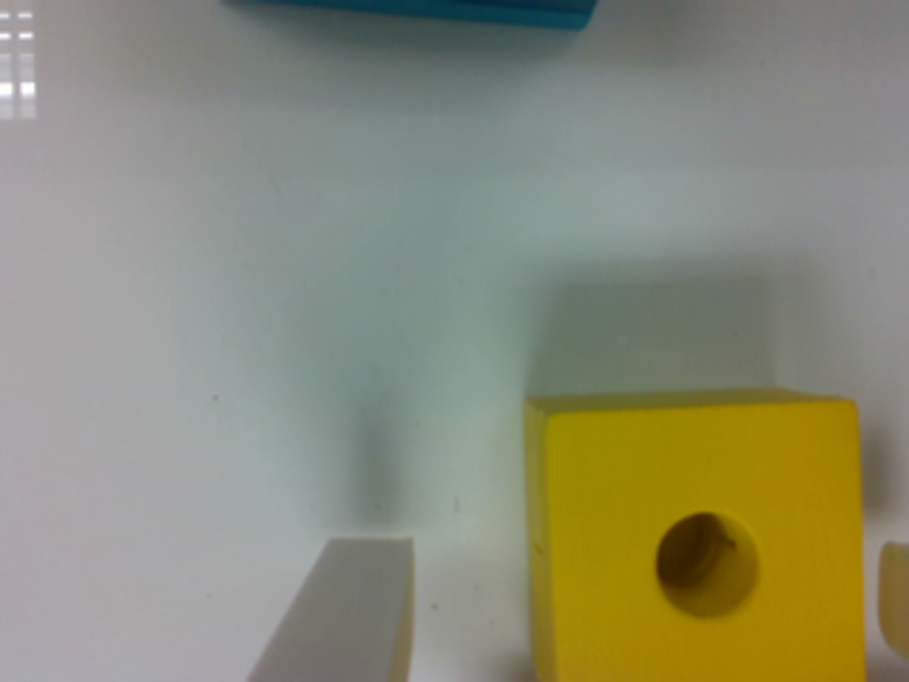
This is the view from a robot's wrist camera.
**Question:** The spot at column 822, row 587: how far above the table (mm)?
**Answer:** Measured up from the table, the spot at column 822, row 587 is at 26 mm.

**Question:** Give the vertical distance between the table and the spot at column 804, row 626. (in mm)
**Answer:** Relative to the table, the height of the spot at column 804, row 626 is 26 mm.

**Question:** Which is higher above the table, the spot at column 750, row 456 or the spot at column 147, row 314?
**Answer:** Of the spot at column 750, row 456 and the spot at column 147, row 314, the spot at column 750, row 456 is higher.

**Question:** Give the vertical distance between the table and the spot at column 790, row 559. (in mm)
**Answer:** Relative to the table, the height of the spot at column 790, row 559 is 27 mm.

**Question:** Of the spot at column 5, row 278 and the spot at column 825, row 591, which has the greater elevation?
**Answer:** The one that's higher is the spot at column 825, row 591.

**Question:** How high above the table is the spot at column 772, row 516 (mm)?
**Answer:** Relative to the table, the height of the spot at column 772, row 516 is 27 mm.

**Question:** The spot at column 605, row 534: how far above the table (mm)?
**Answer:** Relative to the table, the height of the spot at column 605, row 534 is 27 mm.

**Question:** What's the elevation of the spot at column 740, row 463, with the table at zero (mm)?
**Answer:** Relative to the table, the height of the spot at column 740, row 463 is 27 mm.

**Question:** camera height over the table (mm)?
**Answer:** The camera is 151 mm above the table.

